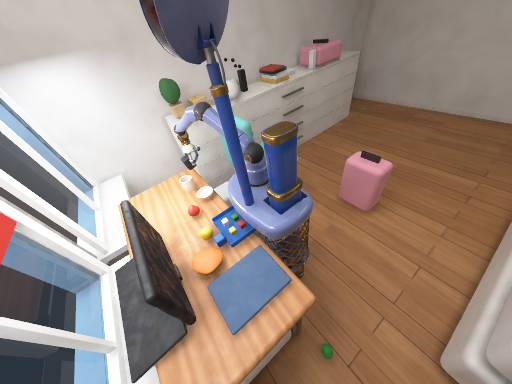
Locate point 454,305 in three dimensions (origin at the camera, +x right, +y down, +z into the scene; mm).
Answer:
(1317, 753, 1222)

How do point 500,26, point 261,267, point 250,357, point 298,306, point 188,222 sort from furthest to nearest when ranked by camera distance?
point 500,26 → point 188,222 → point 261,267 → point 298,306 → point 250,357

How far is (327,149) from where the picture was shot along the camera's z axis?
2.70 m

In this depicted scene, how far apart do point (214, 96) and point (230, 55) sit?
1.92 m

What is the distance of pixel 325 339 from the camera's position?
47.32 inches

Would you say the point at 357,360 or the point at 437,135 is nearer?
the point at 357,360

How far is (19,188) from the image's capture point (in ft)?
2.76

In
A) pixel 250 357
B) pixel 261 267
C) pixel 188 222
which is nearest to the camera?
pixel 250 357

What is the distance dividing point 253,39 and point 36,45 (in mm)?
1863

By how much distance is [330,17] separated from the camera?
259.6cm

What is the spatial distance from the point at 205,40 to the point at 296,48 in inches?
103.84

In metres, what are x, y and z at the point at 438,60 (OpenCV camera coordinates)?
(2.655, -1.913, 2.679)

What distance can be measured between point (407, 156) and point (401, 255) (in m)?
1.47

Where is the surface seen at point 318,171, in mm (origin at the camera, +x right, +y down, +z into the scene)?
(810, -266, 2387)

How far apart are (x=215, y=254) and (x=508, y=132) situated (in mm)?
3860

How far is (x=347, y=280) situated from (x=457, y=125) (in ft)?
9.70

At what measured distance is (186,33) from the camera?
1.453ft

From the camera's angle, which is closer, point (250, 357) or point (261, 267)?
point (250, 357)

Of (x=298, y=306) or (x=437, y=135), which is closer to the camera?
(x=298, y=306)

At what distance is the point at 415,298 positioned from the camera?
128.1 centimetres

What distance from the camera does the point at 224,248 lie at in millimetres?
934

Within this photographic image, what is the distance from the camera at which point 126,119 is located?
176.9 centimetres

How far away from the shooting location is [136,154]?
6.446ft
